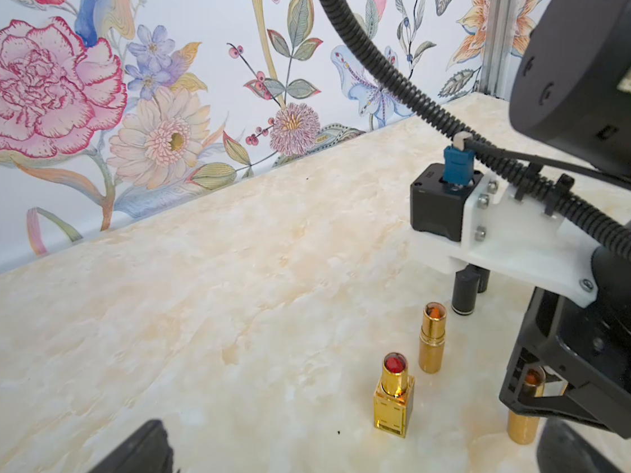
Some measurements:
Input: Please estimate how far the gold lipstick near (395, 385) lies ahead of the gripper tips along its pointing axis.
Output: 11.0 centimeters
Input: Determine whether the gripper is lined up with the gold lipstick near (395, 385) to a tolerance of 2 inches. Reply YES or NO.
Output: NO
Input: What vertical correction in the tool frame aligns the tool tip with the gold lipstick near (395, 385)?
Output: 10.5 centimeters down
